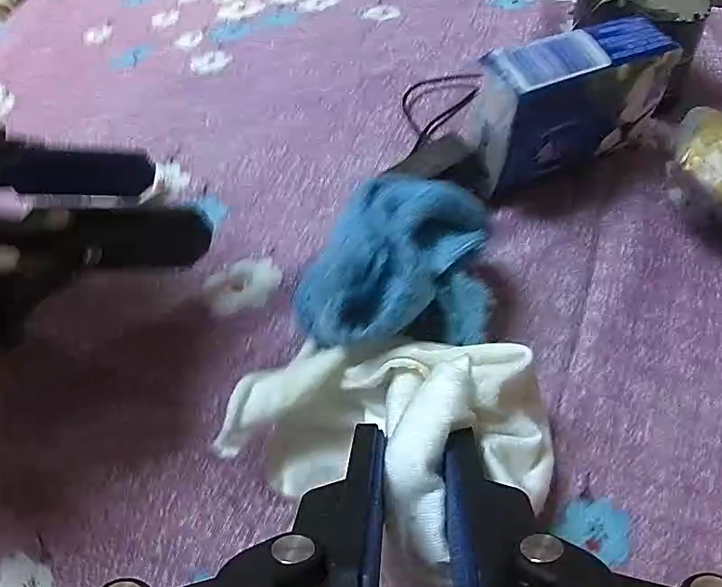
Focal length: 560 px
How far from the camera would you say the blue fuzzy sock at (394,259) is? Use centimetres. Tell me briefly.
Depth: 12.5 cm.

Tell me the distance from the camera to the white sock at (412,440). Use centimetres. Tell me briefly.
Close to 10.8 cm.

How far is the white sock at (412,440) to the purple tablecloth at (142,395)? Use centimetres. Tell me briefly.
Estimated: 9.1 cm.

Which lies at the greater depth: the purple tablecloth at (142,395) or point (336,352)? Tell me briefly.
The purple tablecloth at (142,395), by depth.

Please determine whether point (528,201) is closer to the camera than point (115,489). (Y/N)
N

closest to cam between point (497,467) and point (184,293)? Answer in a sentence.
Point (497,467) is nearer the lens.

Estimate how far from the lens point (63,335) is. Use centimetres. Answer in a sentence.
Its depth is about 17.2 cm.

